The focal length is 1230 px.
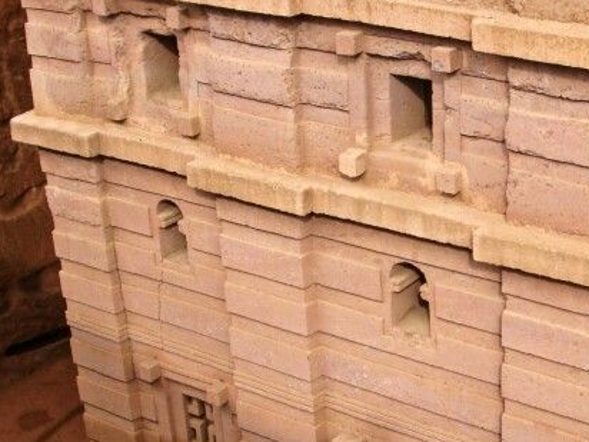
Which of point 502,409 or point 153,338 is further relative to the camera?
point 153,338

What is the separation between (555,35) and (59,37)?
255 inches

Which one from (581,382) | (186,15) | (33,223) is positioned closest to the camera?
(581,382)

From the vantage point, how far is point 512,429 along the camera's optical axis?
11627 mm

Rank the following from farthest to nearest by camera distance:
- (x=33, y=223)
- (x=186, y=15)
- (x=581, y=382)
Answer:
(x=33, y=223) > (x=186, y=15) > (x=581, y=382)

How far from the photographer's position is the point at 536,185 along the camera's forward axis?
10804 millimetres

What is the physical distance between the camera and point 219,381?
47.5ft

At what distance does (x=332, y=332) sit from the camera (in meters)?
13.0

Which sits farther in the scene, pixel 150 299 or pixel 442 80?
pixel 150 299

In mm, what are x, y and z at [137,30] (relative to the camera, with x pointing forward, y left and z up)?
(13875, 1698, 2088)

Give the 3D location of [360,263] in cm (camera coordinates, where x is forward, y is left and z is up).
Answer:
(1246, -67, -43)

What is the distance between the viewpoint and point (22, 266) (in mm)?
20468

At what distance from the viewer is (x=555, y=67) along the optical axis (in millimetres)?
10281

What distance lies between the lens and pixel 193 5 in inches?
505

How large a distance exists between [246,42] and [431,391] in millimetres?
3965

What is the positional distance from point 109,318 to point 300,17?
5122 mm

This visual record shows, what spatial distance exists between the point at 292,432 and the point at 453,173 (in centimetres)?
381

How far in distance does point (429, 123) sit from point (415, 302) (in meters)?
1.87

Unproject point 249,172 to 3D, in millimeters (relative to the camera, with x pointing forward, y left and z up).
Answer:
(12767, 450, 497)

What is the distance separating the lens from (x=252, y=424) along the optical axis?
13987 mm

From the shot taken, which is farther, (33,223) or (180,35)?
(33,223)

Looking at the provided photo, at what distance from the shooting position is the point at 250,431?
1404cm

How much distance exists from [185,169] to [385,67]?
274 cm
